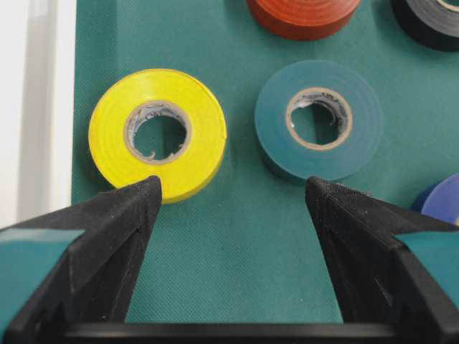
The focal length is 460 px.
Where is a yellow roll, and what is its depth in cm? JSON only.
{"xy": [148, 93], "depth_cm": 25.0}
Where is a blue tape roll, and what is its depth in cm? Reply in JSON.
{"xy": [327, 84], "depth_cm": 25.5}
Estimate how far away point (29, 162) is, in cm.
25.4
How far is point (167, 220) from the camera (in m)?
0.251
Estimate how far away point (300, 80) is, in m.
0.256
